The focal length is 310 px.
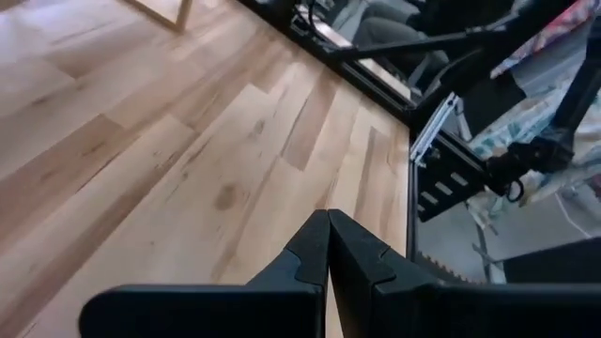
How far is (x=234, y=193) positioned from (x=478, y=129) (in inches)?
142.03

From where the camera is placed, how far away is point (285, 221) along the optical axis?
352mm

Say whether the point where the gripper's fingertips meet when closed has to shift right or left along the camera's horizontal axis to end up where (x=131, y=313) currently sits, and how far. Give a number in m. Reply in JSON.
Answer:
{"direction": "left", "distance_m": 0.029}

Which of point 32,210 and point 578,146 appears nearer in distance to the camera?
point 32,210

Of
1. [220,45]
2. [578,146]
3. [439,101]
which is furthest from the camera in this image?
[578,146]

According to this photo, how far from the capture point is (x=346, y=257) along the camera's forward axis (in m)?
0.07

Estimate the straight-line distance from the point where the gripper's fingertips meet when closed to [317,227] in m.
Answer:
0.02

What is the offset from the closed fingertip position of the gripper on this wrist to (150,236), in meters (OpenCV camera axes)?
(-0.144, 0.038, 0.157)

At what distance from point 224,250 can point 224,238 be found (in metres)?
0.01

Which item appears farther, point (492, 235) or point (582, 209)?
point (582, 209)

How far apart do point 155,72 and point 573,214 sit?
4.89 m

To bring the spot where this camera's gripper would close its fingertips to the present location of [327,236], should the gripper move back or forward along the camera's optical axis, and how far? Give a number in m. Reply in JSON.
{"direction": "back", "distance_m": 0.028}

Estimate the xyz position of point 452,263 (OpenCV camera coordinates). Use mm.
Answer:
(964, 590, 1944)

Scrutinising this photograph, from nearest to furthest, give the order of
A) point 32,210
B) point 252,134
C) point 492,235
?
point 32,210, point 252,134, point 492,235

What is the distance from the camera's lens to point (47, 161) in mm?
256

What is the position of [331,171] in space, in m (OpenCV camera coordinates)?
(0.042, -0.001, 0.444)

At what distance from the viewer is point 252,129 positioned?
0.41 m

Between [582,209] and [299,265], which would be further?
[582,209]

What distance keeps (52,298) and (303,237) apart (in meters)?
0.23

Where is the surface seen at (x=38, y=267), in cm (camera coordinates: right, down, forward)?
(-18.9, 6.8, 21.6)

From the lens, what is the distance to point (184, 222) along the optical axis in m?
0.29

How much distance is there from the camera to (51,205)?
0.789 ft

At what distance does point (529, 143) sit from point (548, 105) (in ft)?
8.36

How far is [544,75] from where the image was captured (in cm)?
276.2

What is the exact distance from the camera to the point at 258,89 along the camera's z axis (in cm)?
46.5

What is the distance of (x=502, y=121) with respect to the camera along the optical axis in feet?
9.76

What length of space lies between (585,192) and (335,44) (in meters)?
4.95
